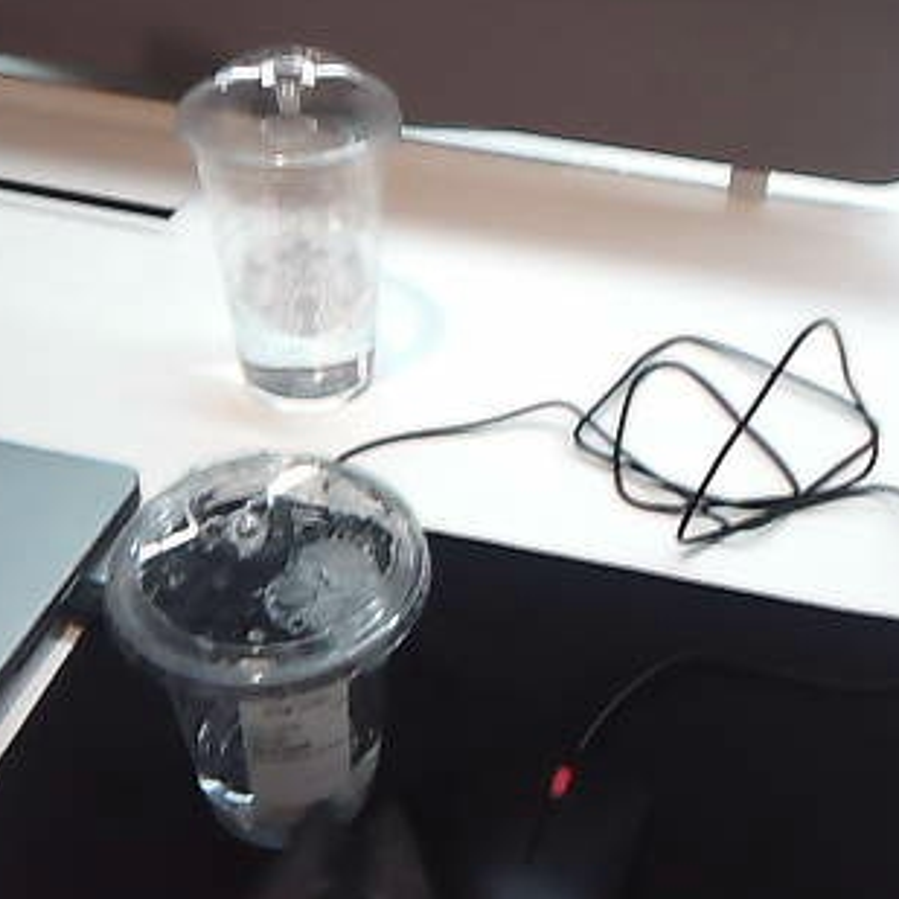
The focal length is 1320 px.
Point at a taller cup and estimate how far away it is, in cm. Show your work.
Location: (289, 126)
Edges: (272, 50), (358, 392)
Apparent size = sqrt((358 - 272)^2 + (392 - 50)^2) = 353 px
True size ≈ 16.3 cm
Depth = focal length * true size / apparent size = 1320 * 16.3 / 353 = 61.0 cm
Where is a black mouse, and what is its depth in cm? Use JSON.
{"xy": [542, 862], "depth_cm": 40.7}
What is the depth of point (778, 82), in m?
0.744
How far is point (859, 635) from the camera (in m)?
0.517
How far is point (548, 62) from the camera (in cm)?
77.9
